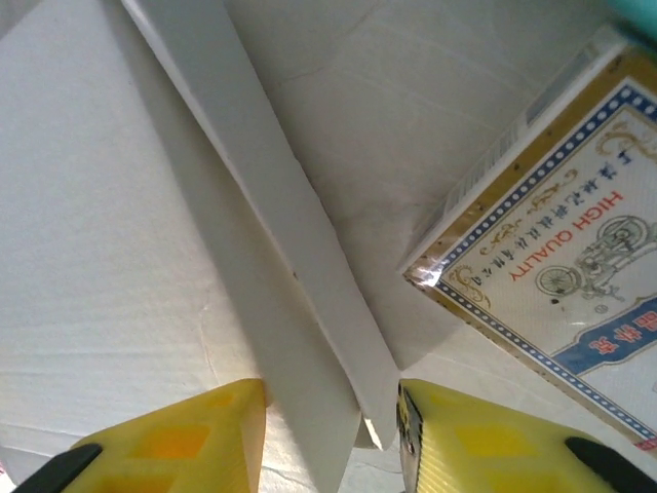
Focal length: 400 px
how far is it the blue-and-gold-bordered packet at <575, 308> to point <588, 61>
A. 7.2 cm
B. 11.3 cm
C. 4.6 cm
D. 3.0 cm
Answer: C. 4.6 cm
Give me the range from the camera to the blue-and-gold-bordered packet at <575, 308>.
A. 8.1 cm
B. 4.4 cm
Answer: A. 8.1 cm
In this picture, how far from the camera is point <290, 91>?
A. 17.5 cm
B. 10.0 cm
C. 54.2 cm
D. 30.8 cm
Answer: B. 10.0 cm
Camera distance of point <588, 61>?
A. 4.6 cm
B. 10.3 cm
C. 3.0 cm
D. 6.9 cm
Answer: D. 6.9 cm
Estimate the camera's range to point <595, 332>.
A. 8.2 cm
B. 16.3 cm
Answer: A. 8.2 cm
What is the depth value of point <651, 203>?
A. 3.3 cm
B. 6.5 cm
Answer: B. 6.5 cm
is point <556, 83> behind point <263, 71> depth-wise
A. No
B. Yes
Answer: A. No
Tell me how far into the scene point <412, 381> sits, measured from the camera.
A. 8.7 cm
B. 4.5 cm
C. 2.3 cm
D. 16.7 cm
Answer: A. 8.7 cm
